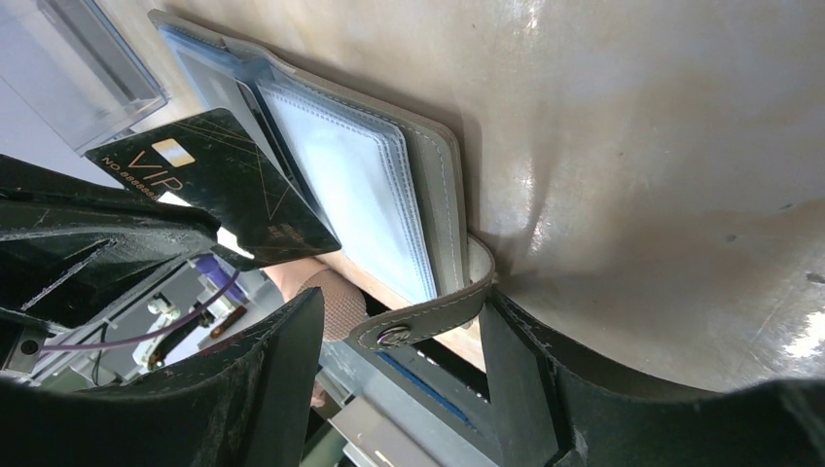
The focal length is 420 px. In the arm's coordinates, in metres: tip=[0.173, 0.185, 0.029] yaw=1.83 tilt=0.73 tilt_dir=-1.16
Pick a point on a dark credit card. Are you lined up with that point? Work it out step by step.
Dark credit card: pixel (193, 162)
Spot straight below the gripper: (422, 272)
Error right in the picture ≈ -0.089 m
Error up in the picture ≈ 0.019 m
Picture right, in the arm's axes = (cos(yaw), sin(yaw)) = (cos(1.83), sin(1.83)) = (-0.256, 0.967)
Picture up, in the arm's axes = (-sin(yaw), cos(yaw)) = (-0.967, -0.256)
Move = error right · picture right + error up · picture up = -0.089 · (-0.256, 0.967) + 0.019 · (-0.967, -0.256) = (0.004, -0.091) m
New position = tip + move = (0.173, 0.185) + (0.004, -0.091) = (0.177, 0.094) m
Length of the move = √(0.004² + (-0.091)²) = 0.091 m
Lined up (within 0.02 m)? 0.091 ≥ 0.02, so no
